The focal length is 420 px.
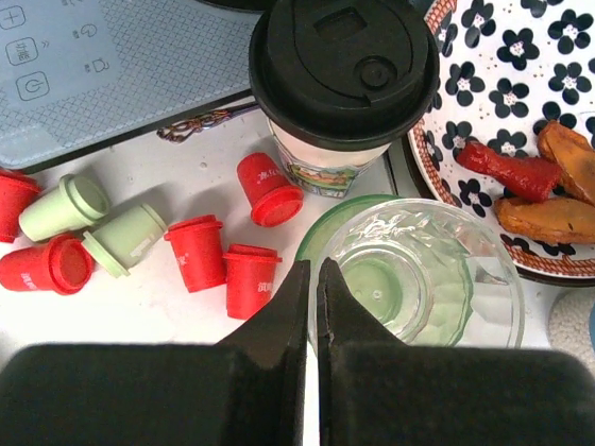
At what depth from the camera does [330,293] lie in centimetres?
10.9

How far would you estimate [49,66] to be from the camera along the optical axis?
0.258 meters

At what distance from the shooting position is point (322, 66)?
176 millimetres

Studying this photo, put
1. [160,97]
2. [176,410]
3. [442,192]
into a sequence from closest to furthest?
[176,410] → [442,192] → [160,97]

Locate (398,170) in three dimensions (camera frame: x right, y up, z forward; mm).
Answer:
(72, 37, 293)

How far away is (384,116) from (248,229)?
13.6cm

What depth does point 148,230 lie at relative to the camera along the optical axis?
25.9 centimetres

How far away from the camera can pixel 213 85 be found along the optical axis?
0.256 m

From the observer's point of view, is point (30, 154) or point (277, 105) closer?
point (277, 105)

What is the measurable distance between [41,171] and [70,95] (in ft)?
0.201

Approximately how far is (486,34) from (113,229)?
0.870 ft

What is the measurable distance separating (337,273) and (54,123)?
0.209m

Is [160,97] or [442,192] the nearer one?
[442,192]

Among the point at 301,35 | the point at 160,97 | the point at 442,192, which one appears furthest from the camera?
the point at 160,97

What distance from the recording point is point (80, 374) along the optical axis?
0.034m

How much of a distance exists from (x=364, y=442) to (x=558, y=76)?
31.3 cm

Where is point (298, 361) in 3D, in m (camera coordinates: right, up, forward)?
(0.000, -0.022, 0.065)

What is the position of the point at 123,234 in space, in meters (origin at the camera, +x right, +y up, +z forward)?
(-0.103, -0.007, 0.253)

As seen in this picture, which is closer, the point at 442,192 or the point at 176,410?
the point at 176,410

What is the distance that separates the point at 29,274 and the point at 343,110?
0.203 m

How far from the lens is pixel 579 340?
23.7 cm

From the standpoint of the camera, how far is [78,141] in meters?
0.246

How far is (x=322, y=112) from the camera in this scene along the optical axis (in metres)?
0.175
